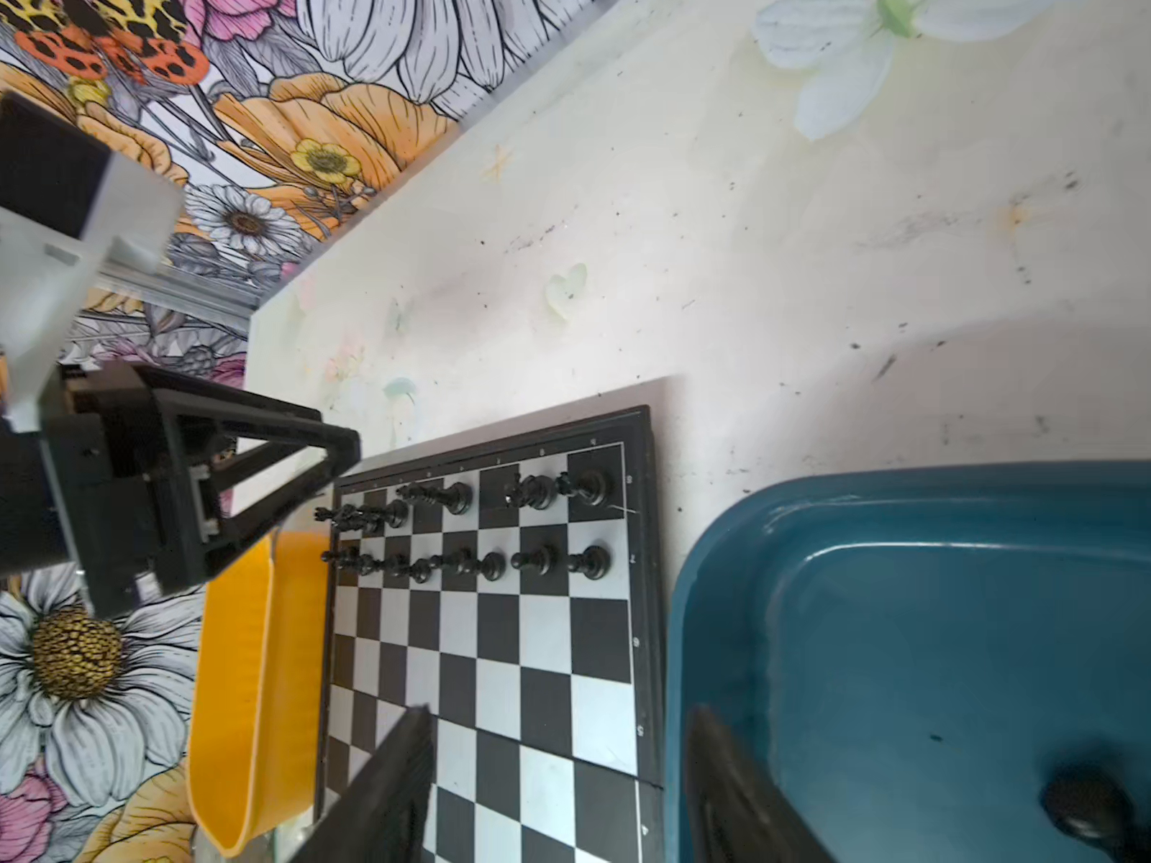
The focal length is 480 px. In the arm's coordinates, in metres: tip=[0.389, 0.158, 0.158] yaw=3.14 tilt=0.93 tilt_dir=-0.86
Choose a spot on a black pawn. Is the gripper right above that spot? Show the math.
Black pawn: at (593, 562)
Going straight down, the gripper lands at: (773, 638)
Offset right in the picture ≈ -0.074 m
Offset up in the picture ≈ 0.028 m
Picture right, in the arm's axes = (cos(yaw), sin(yaw)) = (cos(3.14), sin(3.14)) = (-1.000, 0.002)
Picture up, in the arm's axes = (-sin(yaw), cos(yaw)) = (-0.002, -1.000)
Move = offset right × picture right + offset up × picture up = -0.074 × (-1.000, 0.002) + 0.028 × (-0.002, -1.000) = (0.074, -0.028) m
New position = tip + move = (0.389, 0.158) + (0.074, -0.028) = (0.463, 0.130) m
Distance to move = √(0.074² + (-0.028)²) = 0.079 m
Lined up (within 0.02 m)? 0.079 ≥ 0.02, so no
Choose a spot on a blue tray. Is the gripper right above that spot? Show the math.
Blue tray: at (938, 633)
Going straight down, the gripper lands at: (773, 638)
Offset right in the picture ≈ 0.054 m
Offset up in the picture ≈ 0.006 m
Picture right, in the arm's axes = (cos(yaw), sin(yaw)) = (cos(3.14), sin(3.14)) = (-1.000, 0.002)
Picture up, in the arm's axes = (-sin(yaw), cos(yaw)) = (-0.002, -1.000)
Move = offset right × picture right + offset up × picture up = 0.054 × (-1.000, 0.002) + 0.006 × (-0.002, -1.000) = (-0.054, -0.006) m
New position = tip + move = (0.389, 0.158) + (-0.054, -0.006) = (0.335, 0.152) m
Distance to move = √((-0.054)² + (-0.006)²) = 0.054 m
Lined up (within 0.02 m)? 0.054 ≥ 0.02, so no
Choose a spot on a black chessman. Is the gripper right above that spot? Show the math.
Black chessman: at (453, 495)
Going straight down, the gripper lands at: (773, 638)
Offset right in the picture ≈ -0.184 m
Offset up in the picture ≈ 0.066 m
Picture right, in the arm's axes = (cos(yaw), sin(yaw)) = (cos(3.14), sin(3.14)) = (-1.000, 0.002)
Picture up, in the arm's axes = (-sin(yaw), cos(yaw)) = (-0.002, -1.000)
Move = offset right × picture right + offset up × picture up = -0.184 × (-1.000, 0.002) + 0.066 × (-0.002, -1.000) = (0.184, -0.066) m
New position = tip + move = (0.389, 0.158) + (0.184, -0.066) = (0.573, 0.092) m
Distance to move = √(0.184² + (-0.066)²) = 0.195 m
Lined up (within 0.02 m)? 0.195 ≥ 0.02, so no
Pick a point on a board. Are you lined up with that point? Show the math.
Board: at (530, 657)
Going straight down, the gripper lands at: (773, 638)
Offset right in the picture ≈ -0.124 m
Offset up in the picture ≈ -0.020 m
Picture right, in the arm's axes = (cos(yaw), sin(yaw)) = (cos(3.14), sin(3.14)) = (-1.000, 0.002)
Picture up, in the arm's axes = (-sin(yaw), cos(yaw)) = (-0.002, -1.000)
Move = offset right × picture right + offset up × picture up = -0.124 × (-1.000, 0.002) + (-0.020) × (-0.002, -1.000) = (0.124, 0.020) m
New position = tip + move = (0.389, 0.158) + (0.124, 0.020) = (0.513, 0.178) m
Distance to move = √(0.124² + 0.020²) = 0.126 m
Lined up (within 0.02 m)? 0.126 ≥ 0.02, so no
